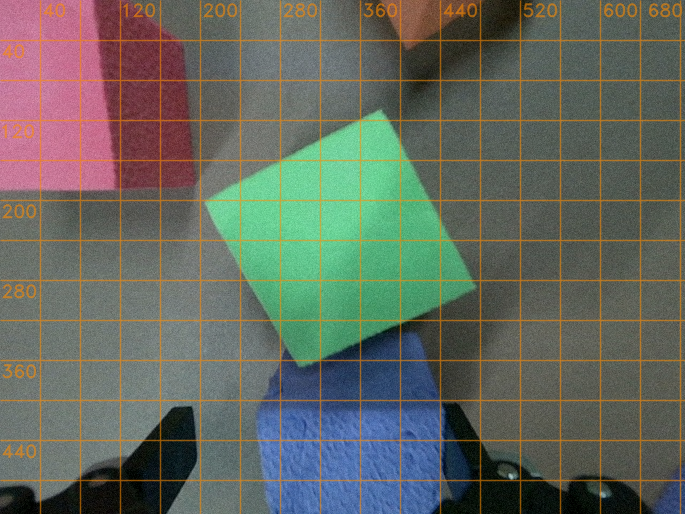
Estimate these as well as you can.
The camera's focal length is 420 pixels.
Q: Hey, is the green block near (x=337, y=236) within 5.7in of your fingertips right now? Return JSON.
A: {"value": true}
